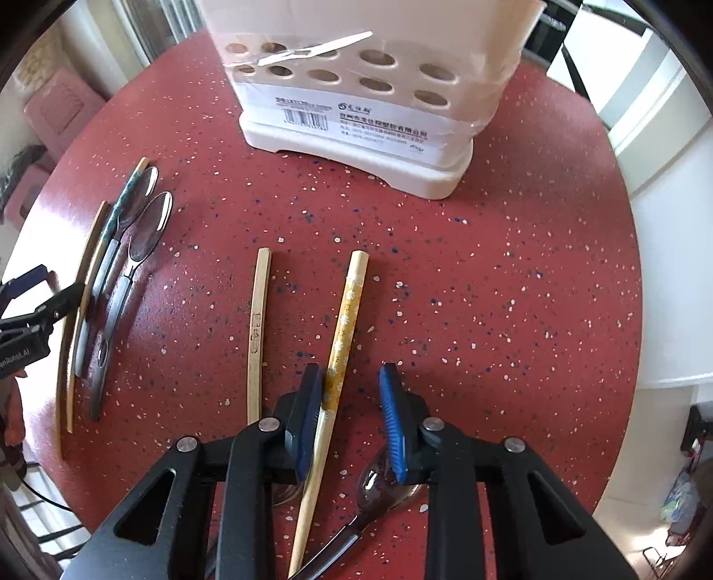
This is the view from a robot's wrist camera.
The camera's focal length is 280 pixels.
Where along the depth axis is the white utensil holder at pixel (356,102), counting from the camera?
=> ~103 mm.
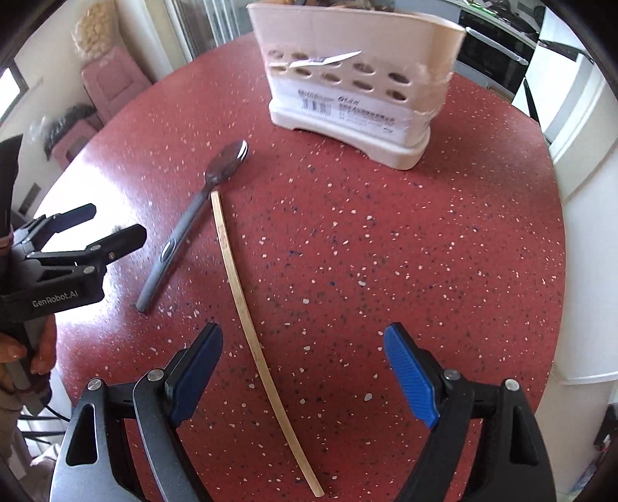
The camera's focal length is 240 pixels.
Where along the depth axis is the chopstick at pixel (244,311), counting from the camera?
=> ~146 mm.
